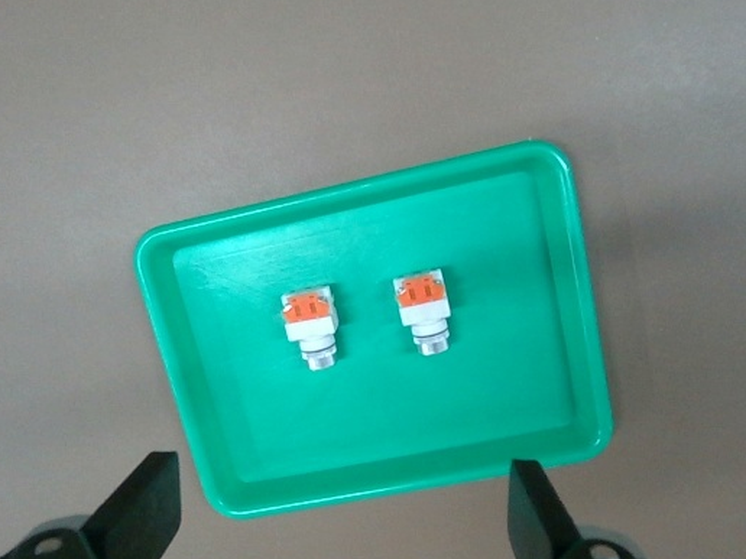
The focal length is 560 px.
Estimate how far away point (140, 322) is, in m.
0.464
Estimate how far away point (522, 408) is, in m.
0.461
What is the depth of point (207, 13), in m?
0.416
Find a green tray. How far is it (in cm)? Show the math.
Location: (284, 435)
Endpoints: (172, 389), (590, 291)
Size in pixels = sqrt((590 - 172)^2 + (389 - 291)^2) = 429 px
Physical size: about 33.4 cm
Distance = focal length * physical size / size in pixels = 560 * 33.4 / 429 = 43.6 cm
